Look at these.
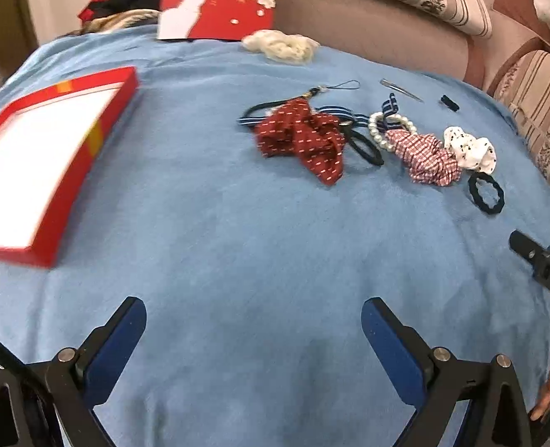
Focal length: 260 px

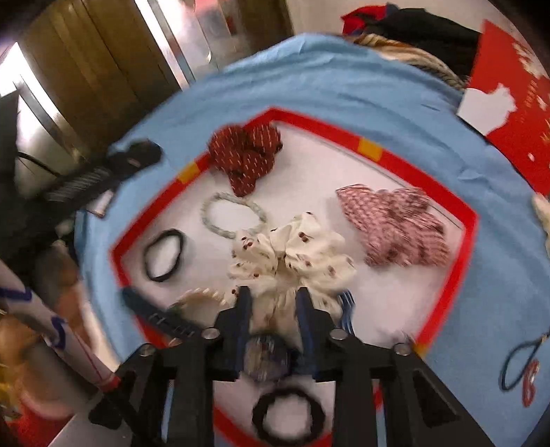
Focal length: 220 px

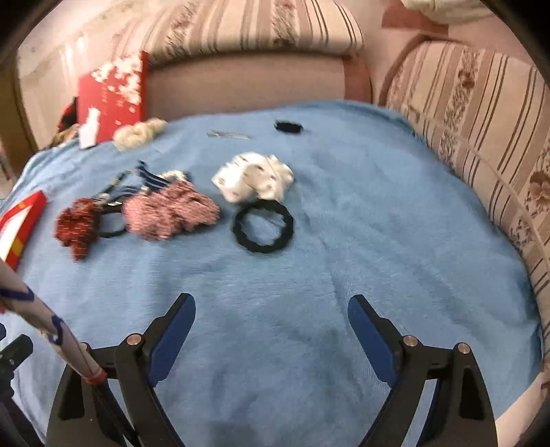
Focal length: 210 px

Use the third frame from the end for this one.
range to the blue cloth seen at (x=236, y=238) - 0.16m.
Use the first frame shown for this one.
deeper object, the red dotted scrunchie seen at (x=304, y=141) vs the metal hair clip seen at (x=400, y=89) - The metal hair clip.
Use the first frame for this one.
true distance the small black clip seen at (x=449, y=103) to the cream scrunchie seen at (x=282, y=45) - 0.32m.
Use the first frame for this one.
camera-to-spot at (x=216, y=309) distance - 0.14m.
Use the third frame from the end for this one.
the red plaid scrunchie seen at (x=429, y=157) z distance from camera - 0.21m.
